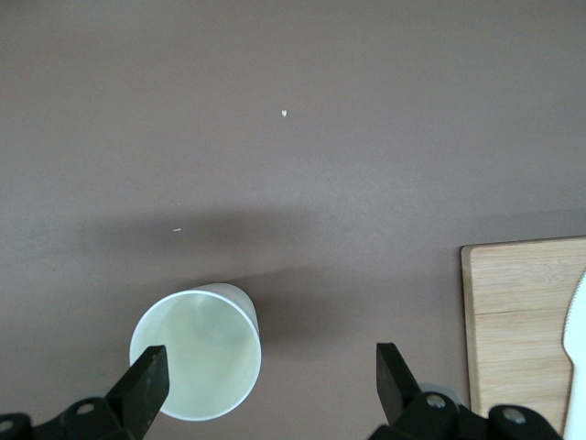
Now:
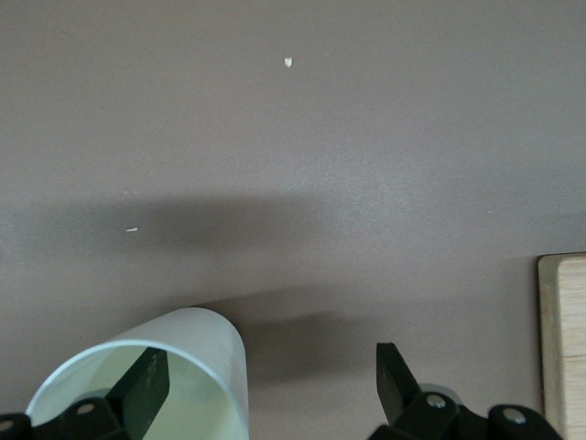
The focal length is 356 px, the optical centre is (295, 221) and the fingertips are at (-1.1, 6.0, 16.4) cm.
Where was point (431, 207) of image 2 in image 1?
[385, 212]
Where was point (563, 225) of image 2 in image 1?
[479, 224]
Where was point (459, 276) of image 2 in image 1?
[405, 260]
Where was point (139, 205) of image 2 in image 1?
[181, 213]
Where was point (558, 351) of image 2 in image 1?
[472, 311]
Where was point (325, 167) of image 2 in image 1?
[310, 185]
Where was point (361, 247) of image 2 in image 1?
[336, 240]
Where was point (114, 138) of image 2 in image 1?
[164, 167]
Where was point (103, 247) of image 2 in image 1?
[157, 241]
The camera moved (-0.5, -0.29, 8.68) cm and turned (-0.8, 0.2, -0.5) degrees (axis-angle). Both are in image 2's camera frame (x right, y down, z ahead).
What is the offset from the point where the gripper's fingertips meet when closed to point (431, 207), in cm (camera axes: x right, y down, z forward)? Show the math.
Same point in image 1: (385, 212)
Lens distortion: small
With the camera's turn undone = (385, 212) rotated by (0.8, -0.2, 0.5) degrees = (384, 208)
Parallax in x = 384 - 431 = -47 px
Pixels from centre = 384 - 295 = 89 px
Depth = (focal length * move right - pixels from centre * move ahead) / parallax = (356 * (-0.5) - 89 * 8.68) / (-47) = (-178 - 772.52) / (-47) = -950.52 / (-47) = 20.2 cm
Right of the camera = (x - centre x) * depth / focal length = (431 - 295) * 20.2 / 356 = 7.7 cm
Down from the camera = (y - centre y) * depth / focal length = (207 - 221) * 20.2 / 356 = -0.8 cm
From the fingertips = (right, down, depth) - fingertips = (7.7, -0.8, 20.2) - (-1.1, 6.0, 16.4) = (8.8, -6.8, 3.8) cm
Between the fingers? no
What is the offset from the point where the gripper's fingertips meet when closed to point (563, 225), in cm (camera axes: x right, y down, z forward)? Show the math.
Same point in image 1: (479, 224)
Lens distortion: small
With the camera's turn undone = (479, 224) rotated by (0.8, -0.2, 0.5) degrees = (477, 221)
Parallax in x = 477 - 563 = -86 px
Pixels from centre = 477 - 295 = 182 px
Depth = (focal length * move right - pixels from centre * move ahead) / parallax = (356 * (-0.5) - 182 * 8.68) / (-86) = (-178 - 1579.76) / (-86) = -1757.76 / (-86) = 20.4 cm
Right of the camera: about 15.6 cm
Down from the camera: about 0.3 cm
From the fingertips = (right, down, depth) - fingertips = (15.6, 0.3, 20.4) - (-1.1, 6.0, 16.4) = (16.7, -5.7, 4.0) cm
Between the fingers? no
